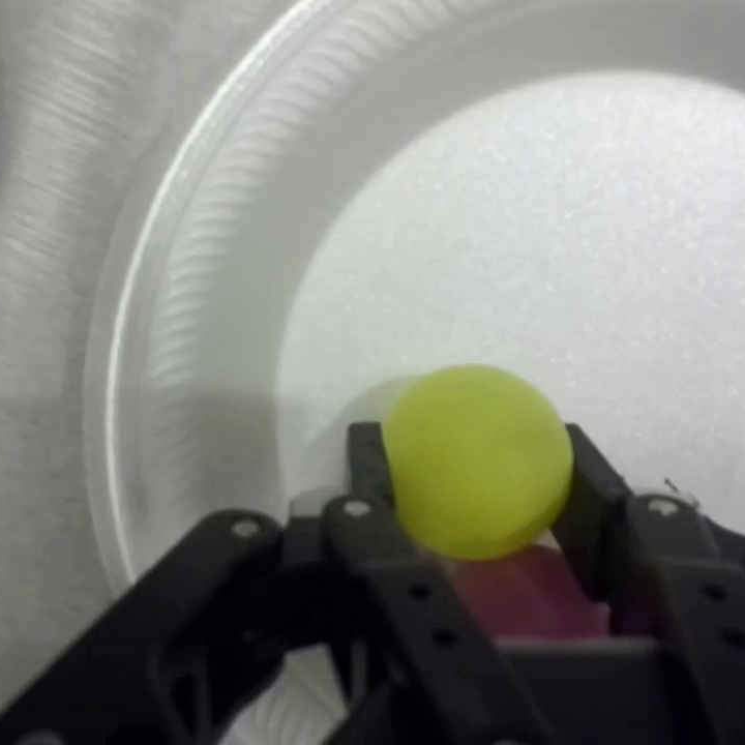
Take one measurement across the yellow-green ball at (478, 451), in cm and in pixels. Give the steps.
True size ≈ 4.0 cm
Edge pixels: (463, 365), (498, 556)
Size in pixels = √((498 − 463)² + (556 − 365)²) = 194 px
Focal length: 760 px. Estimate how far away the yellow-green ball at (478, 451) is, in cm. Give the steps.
Distance from the camera = focal length × true size ÷ size in pixels = 760 × 4.0 ÷ 194 = 15.7 cm
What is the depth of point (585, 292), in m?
0.179
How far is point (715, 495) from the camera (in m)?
0.185
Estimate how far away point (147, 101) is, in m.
0.174
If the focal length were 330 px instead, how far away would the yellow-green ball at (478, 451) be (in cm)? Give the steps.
Distance from the camera = focal length × true size ÷ size in pixels = 330 × 4.0 ÷ 194 = 6.8 cm
